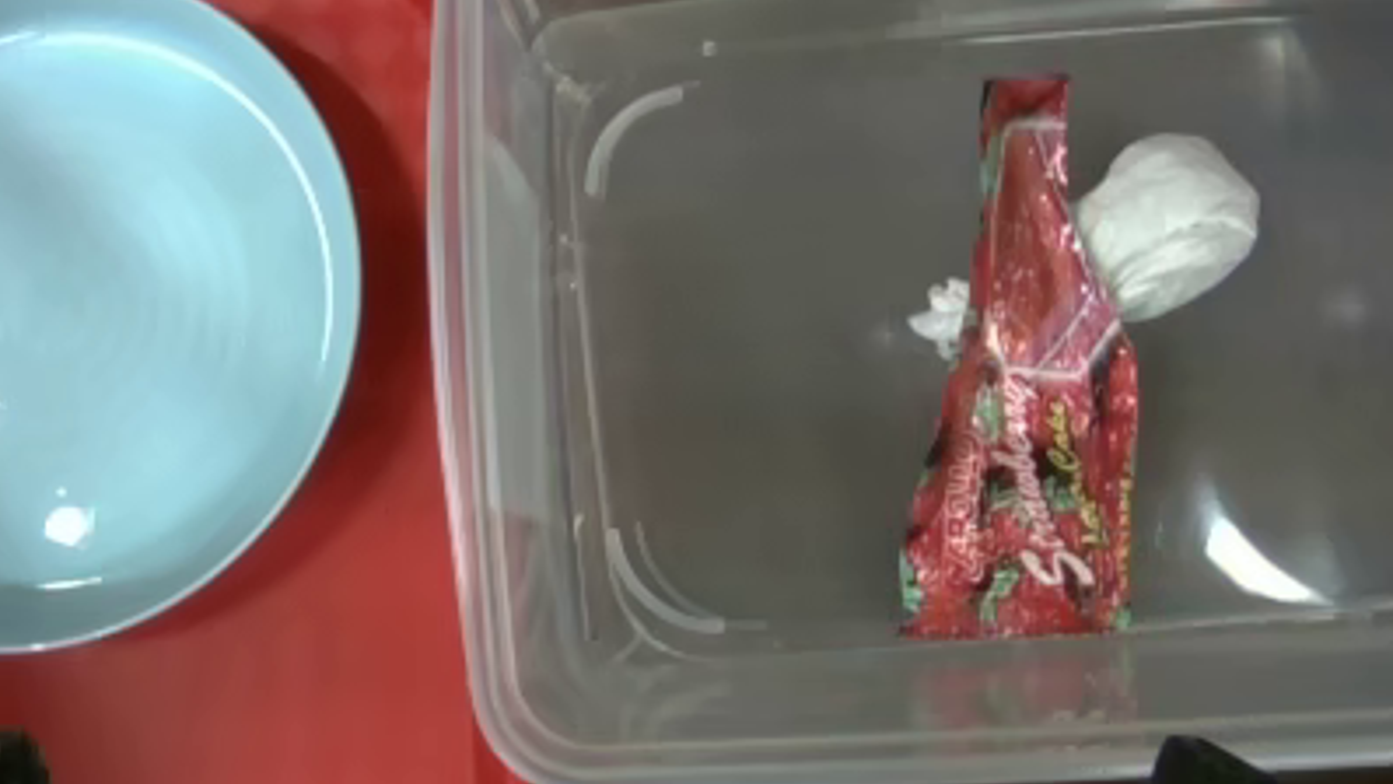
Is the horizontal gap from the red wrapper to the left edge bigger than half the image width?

yes

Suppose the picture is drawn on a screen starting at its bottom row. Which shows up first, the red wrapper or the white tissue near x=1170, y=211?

the red wrapper

